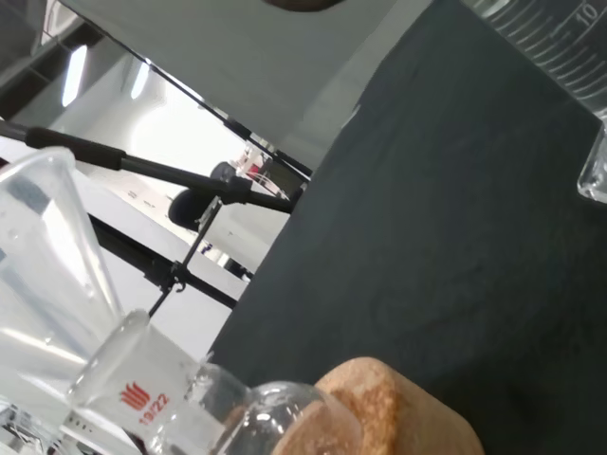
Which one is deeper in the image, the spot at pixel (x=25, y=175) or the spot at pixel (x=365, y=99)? The spot at pixel (x=365, y=99)
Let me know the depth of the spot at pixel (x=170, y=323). 215.2 cm
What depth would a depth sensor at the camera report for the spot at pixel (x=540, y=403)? 14.4 cm
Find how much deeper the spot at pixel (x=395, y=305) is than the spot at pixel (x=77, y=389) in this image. 12.4 cm
